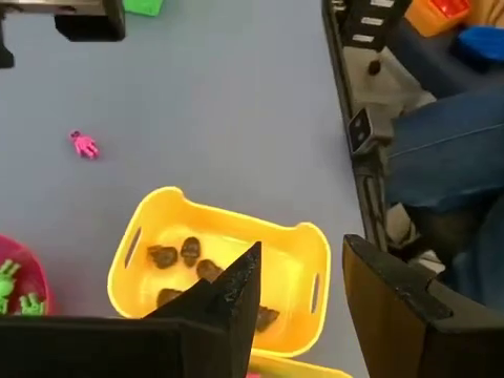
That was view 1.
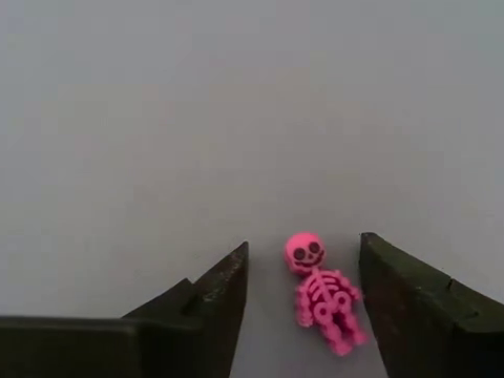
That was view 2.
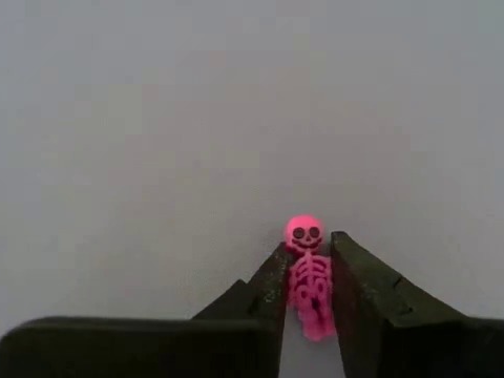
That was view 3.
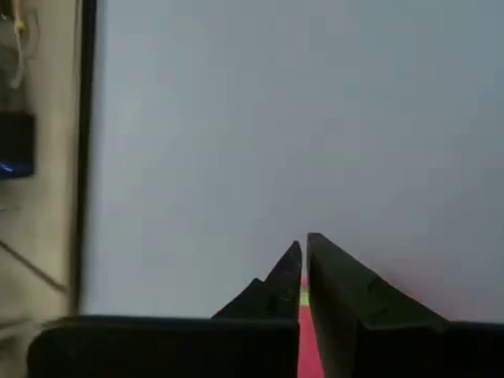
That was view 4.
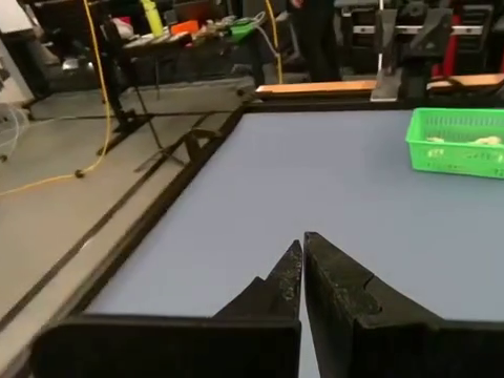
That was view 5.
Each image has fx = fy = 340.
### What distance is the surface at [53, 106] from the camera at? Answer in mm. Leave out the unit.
4426

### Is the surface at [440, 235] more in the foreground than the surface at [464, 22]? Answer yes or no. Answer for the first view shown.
yes

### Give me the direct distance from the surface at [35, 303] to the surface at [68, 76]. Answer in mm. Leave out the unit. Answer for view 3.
76

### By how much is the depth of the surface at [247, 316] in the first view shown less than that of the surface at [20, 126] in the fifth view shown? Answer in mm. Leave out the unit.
3916

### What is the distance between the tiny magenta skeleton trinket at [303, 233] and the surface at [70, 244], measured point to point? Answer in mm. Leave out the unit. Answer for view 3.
71

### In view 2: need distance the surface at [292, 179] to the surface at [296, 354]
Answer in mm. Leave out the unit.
52

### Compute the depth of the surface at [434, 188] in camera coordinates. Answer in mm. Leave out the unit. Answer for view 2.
108

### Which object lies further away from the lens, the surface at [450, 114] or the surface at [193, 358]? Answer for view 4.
surface at [450, 114]

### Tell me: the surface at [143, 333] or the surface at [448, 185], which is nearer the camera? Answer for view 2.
surface at [143, 333]

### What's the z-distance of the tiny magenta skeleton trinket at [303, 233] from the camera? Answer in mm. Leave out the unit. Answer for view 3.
102

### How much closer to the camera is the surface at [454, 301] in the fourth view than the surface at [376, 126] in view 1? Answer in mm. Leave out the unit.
143

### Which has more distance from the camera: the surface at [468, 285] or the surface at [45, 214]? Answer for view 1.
surface at [468, 285]

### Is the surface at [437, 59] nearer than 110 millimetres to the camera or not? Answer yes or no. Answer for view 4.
no

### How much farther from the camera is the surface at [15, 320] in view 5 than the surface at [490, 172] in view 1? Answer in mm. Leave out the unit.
1035

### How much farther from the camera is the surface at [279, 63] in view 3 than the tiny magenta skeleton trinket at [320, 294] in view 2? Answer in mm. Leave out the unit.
24

